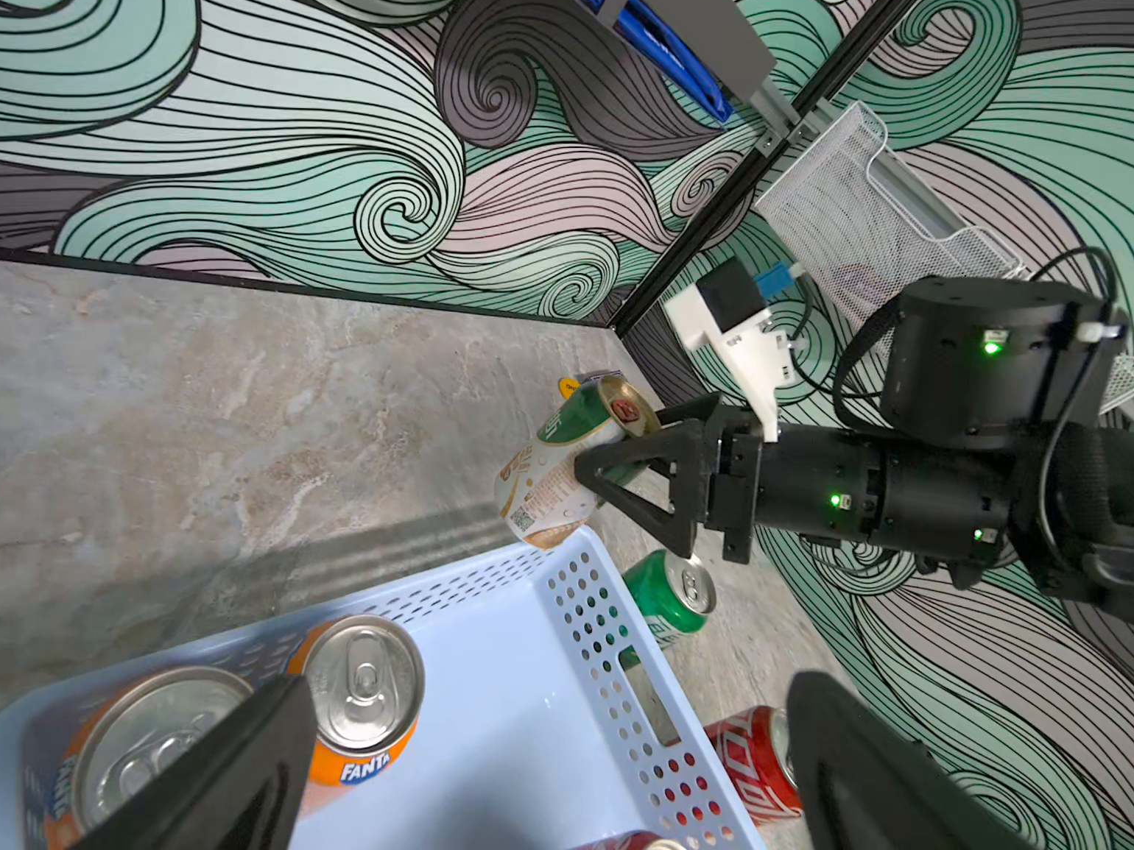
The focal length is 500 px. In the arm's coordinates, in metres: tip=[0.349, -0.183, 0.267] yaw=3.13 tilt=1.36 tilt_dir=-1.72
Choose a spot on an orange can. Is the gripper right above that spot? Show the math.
Orange can: at (358, 661)
Spot straight below the gripper: below the image
Offset right in the image ≈ -0.008 m
Offset up in the image ≈ 0.060 m
Image right, in the arm's axes = (cos(yaw), sin(yaw)) = (cos(3.13), sin(3.13)) = (-1.000, 0.012)
Image up, in the arm's axes = (-sin(yaw), cos(yaw)) = (-0.012, -1.000)
Move = offset right · image right + offset up · image up = -0.008 · (-1.000, 0.012) + 0.060 · (-0.012, -1.000) = (0.007, -0.060) m
Goal = tip + move = (0.349, -0.183) + (0.007, -0.060) = (0.356, -0.243) m
Distance to move = √(0.007² + (-0.060)²) = 0.060 m
Lined up (within 0.02 m)? 0.060 ≥ 0.02, so no
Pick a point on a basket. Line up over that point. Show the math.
Basket: at (535, 762)
Spot straight below the gripper: below the image
Offset right in the image ≈ 0.154 m
Offset up in the image ≈ 0.076 m
Image right, in the arm's axes = (cos(yaw), sin(yaw)) = (cos(3.13), sin(3.13)) = (-1.000, 0.012)
Image up, in the arm's axes = (-sin(yaw), cos(yaw)) = (-0.012, -1.000)
Move = offset right · image right + offset up · image up = 0.154 · (-1.000, 0.012) + 0.076 · (-0.012, -1.000) = (-0.155, -0.074) m
Goal = tip + move = (0.349, -0.183) + (-0.155, -0.074) = (0.194, -0.257) m
Distance to move = √((-0.155)² + (-0.074)²) = 0.172 m
Lined up already (within 0.02 m)? 0.172 ≥ 0.02, so no
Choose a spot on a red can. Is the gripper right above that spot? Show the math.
Red can: at (751, 734)
Spot straight below the gripper: below the image
Offset right in the image ≈ 0.275 m
Offset up in the image ≈ 0.087 m
Image right, in the arm's axes = (cos(yaw), sin(yaw)) = (cos(3.13), sin(3.13)) = (-1.000, 0.012)
Image up, in the arm's axes = (-sin(yaw), cos(yaw)) = (-0.012, -1.000)
Move = offset right · image right + offset up · image up = 0.275 · (-1.000, 0.012) + 0.087 · (-0.012, -1.000) = (-0.276, -0.084) m
Goal = tip + move = (0.349, -0.183) + (-0.276, -0.084) = (0.073, -0.267) m
Distance to move = √((-0.276)² + (-0.084)²) = 0.288 m
Lined up (within 0.02 m)? 0.288 ≥ 0.02, so no
